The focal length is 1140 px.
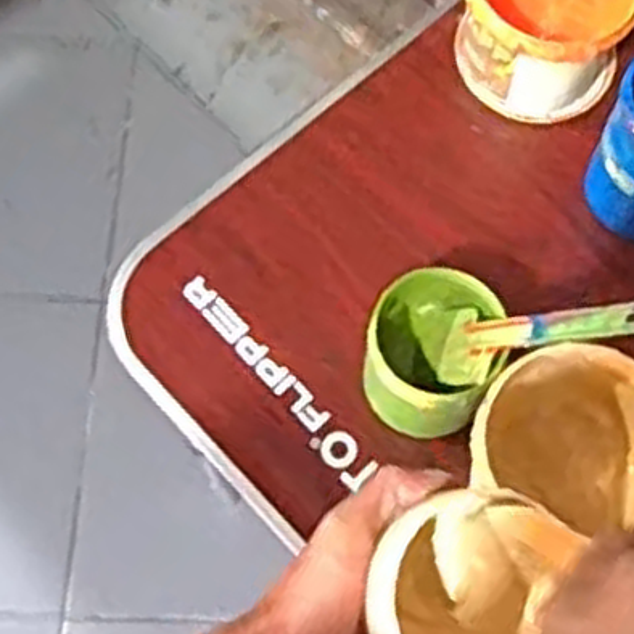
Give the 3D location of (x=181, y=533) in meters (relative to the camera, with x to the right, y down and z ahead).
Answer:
(-0.173, 0.276, 1.528)

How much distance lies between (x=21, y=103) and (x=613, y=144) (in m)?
1.131

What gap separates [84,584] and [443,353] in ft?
2.758

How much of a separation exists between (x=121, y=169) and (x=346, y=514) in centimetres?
121.2

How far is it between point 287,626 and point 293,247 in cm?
40.6

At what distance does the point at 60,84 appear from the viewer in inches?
66.81

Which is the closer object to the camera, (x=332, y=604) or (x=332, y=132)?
(x=332, y=604)

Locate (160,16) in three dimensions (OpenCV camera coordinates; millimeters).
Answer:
(-238, -454, 1724)

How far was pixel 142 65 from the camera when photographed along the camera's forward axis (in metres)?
1.707

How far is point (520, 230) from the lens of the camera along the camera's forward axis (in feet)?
2.901

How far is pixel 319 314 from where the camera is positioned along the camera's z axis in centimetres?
85.6

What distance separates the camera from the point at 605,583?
0.302 meters

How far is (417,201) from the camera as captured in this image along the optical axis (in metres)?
0.891

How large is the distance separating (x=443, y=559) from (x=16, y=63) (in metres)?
1.363

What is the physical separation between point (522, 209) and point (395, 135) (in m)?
0.117

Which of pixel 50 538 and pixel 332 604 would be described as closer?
pixel 332 604

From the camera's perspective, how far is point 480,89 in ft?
2.869

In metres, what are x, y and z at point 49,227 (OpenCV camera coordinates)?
(-0.372, -0.126, 1.629)

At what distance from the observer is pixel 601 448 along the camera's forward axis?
2.563ft

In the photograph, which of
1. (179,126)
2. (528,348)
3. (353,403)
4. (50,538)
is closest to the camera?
(528,348)

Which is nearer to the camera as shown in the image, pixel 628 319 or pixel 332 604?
pixel 332 604

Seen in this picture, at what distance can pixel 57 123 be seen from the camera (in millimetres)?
1679

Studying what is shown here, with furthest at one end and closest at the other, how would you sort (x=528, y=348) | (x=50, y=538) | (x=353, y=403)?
(x=50, y=538) > (x=353, y=403) > (x=528, y=348)
